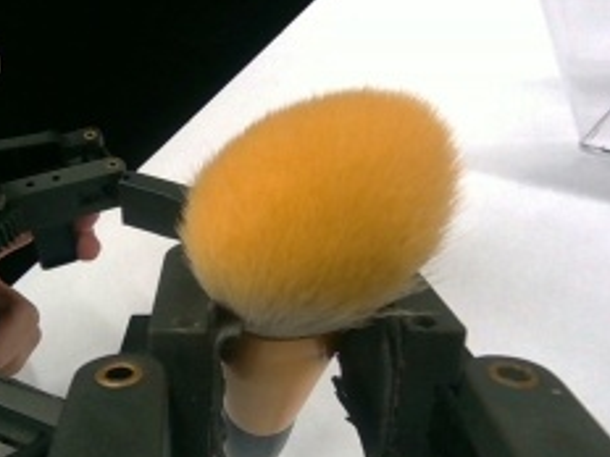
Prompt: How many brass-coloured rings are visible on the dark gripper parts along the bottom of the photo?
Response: Two rings

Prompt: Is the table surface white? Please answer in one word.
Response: Yes

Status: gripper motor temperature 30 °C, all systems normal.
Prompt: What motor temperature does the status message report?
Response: The reported gripper motor temperature is 30 °C.

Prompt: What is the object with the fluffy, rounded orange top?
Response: It is a brush.

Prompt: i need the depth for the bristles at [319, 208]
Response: 2.6 inches.

